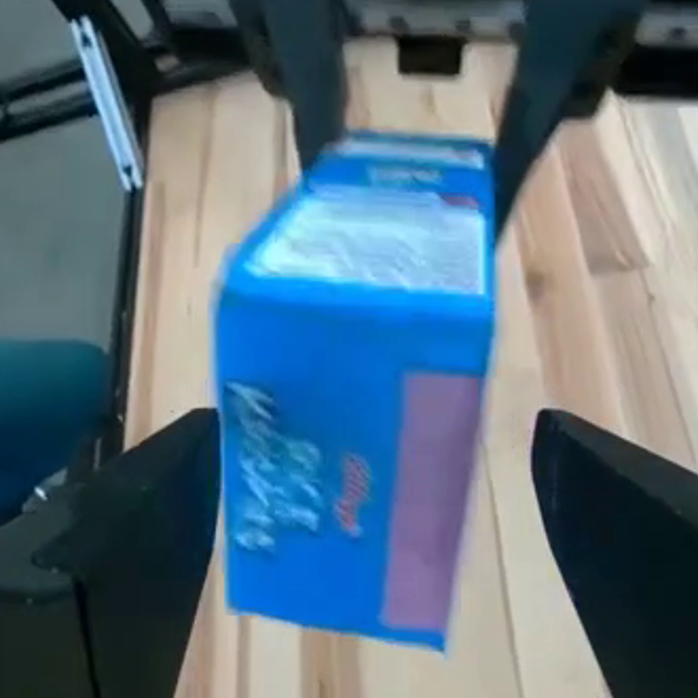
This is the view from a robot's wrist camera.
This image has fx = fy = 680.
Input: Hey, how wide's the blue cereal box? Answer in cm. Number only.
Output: 4.1
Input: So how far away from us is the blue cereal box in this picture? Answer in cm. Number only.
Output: 9.9
